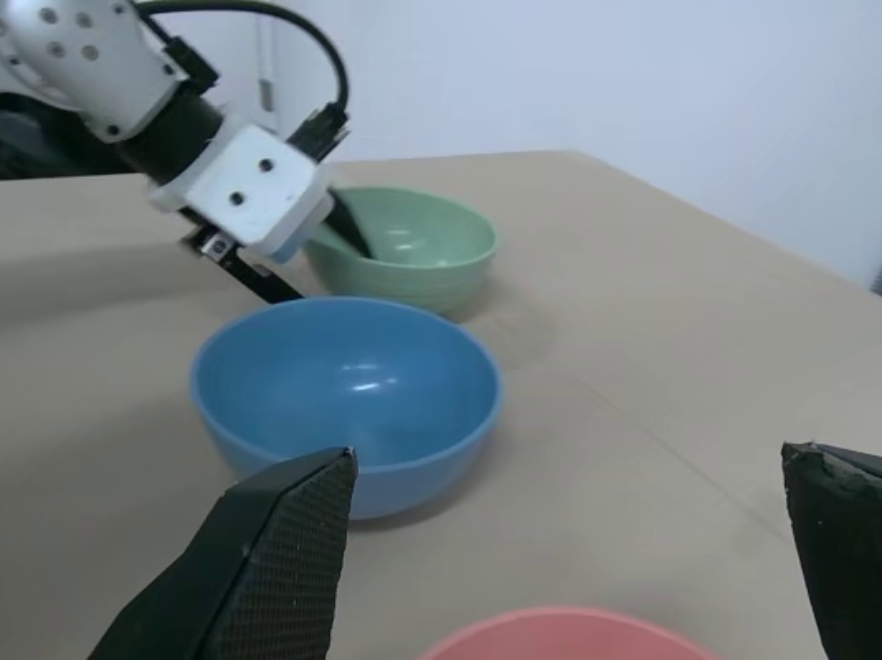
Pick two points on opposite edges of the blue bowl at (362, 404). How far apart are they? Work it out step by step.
Actual size ~ 12.4 cm
Endpoints: (204, 344), (482, 450)
Size in the image = sqrt((482 - 204)**2 + (450 - 344)**2) = 298 px
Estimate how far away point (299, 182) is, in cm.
30.8
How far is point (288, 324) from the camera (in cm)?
31.1
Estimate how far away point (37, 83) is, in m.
0.272
